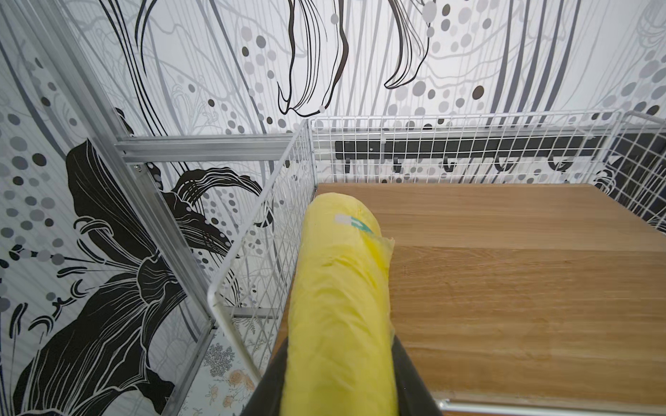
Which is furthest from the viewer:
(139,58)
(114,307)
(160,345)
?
(160,345)

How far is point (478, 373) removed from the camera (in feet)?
0.404

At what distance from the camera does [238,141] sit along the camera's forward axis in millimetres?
369

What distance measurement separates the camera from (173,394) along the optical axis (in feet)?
1.654

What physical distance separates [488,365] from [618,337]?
0.260 ft

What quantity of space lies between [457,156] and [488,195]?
0.152 meters

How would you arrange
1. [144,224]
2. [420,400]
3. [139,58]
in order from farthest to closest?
[144,224]
[139,58]
[420,400]

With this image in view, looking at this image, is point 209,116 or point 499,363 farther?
point 209,116

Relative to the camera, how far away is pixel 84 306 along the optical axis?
364 millimetres

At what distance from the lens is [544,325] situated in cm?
14.0

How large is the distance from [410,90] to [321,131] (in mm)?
137

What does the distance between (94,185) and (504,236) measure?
541 mm

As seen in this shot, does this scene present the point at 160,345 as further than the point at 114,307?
Yes

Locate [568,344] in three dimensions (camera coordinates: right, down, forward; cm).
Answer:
(13.0, 7.1, 13.1)

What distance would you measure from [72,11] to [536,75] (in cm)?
59.7

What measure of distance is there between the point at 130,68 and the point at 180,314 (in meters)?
0.462

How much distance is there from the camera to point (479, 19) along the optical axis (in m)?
0.281

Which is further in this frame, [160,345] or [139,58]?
[160,345]

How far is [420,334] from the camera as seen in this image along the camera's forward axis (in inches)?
5.53

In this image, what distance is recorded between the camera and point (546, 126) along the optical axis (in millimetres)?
341

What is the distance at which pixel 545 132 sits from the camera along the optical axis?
13.58 inches

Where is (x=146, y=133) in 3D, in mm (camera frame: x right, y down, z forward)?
(-302, -113, 394)

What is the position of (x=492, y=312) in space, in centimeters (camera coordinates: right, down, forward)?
(9.9, 6.1, 14.9)
